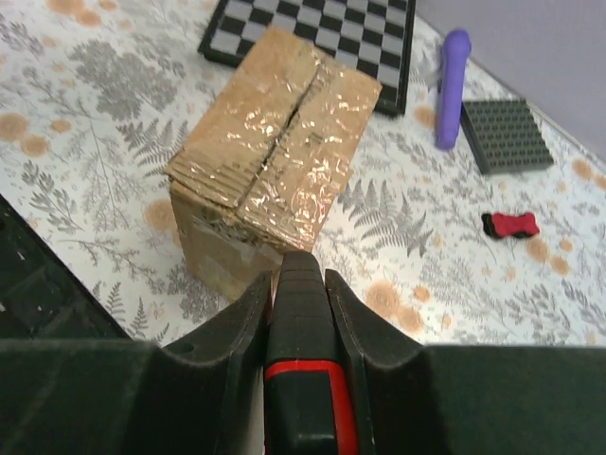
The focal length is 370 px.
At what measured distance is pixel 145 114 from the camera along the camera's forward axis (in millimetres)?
490

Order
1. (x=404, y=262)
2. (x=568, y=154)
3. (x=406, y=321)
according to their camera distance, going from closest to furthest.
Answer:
(x=406, y=321) → (x=404, y=262) → (x=568, y=154)

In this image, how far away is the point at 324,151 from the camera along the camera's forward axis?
0.26 metres

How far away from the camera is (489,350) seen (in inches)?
1.33

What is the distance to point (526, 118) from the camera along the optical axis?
0.61m

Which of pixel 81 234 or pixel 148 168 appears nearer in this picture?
pixel 81 234

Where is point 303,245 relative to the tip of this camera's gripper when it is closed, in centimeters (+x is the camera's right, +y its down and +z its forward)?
(0.1, -1.1, 8.6)

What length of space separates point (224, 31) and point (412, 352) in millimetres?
586

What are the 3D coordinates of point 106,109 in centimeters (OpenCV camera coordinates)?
(-25.7, -15.9, 48.1)

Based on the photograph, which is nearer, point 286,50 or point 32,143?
point 286,50

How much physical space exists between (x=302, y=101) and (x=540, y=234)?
1.523 feet

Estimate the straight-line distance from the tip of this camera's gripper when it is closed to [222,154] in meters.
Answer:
0.13

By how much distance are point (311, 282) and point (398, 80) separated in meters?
0.54

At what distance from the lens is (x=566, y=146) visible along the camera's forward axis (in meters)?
0.64

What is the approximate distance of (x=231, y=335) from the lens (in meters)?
0.08

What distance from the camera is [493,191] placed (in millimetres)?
566

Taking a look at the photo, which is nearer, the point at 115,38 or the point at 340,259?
the point at 340,259

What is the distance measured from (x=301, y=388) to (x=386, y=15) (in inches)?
27.76

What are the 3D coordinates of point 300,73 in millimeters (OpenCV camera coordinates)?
(-2, -123, 288)

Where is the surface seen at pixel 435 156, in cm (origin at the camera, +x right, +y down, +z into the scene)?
(20.1, -11.4, 56.7)

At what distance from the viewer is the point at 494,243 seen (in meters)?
0.53

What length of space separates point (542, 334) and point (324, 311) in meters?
0.51

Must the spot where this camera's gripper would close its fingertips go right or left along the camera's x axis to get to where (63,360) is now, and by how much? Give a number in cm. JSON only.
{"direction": "left", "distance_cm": 2.0}

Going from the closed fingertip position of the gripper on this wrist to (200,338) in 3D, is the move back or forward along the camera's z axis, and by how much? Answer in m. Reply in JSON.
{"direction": "back", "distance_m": 0.068}

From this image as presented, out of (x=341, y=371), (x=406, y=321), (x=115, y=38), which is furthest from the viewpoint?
(x=115, y=38)

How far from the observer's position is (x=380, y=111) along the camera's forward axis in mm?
564

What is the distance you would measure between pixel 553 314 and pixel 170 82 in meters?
0.62
